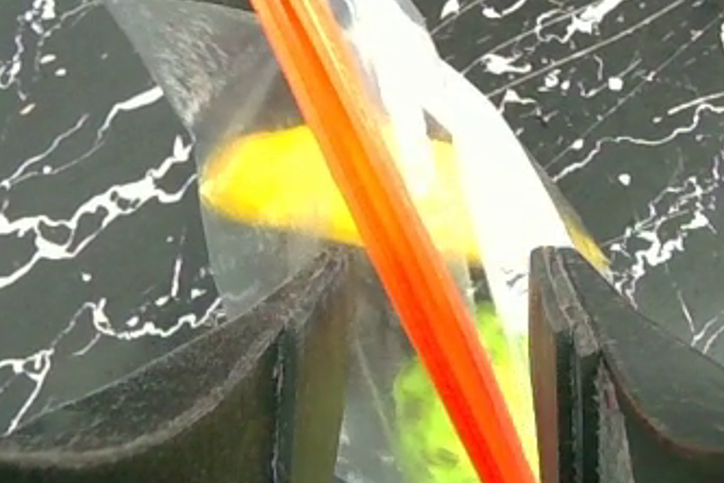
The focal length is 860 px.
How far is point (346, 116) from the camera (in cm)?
15.2
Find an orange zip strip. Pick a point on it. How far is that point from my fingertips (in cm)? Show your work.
Where the fingertips would meet: at (442, 261), depth ≈ 14.9 cm
Orange zip strip: at (296, 16), depth ≈ 14.9 cm
Forward = object depth - fingertip depth = 14.9 - 14.9 = 0.0 cm
Right of the fingertips ≈ -2.5 cm
Down from the fingertips ≈ -4.3 cm
Distance = sqrt(forward^2 + right^2 + down^2) = sqrt(0.0^2 + (-2.5)^2 + (-4.3)^2) = 5.0 cm
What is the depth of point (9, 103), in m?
0.417
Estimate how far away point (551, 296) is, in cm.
11.6
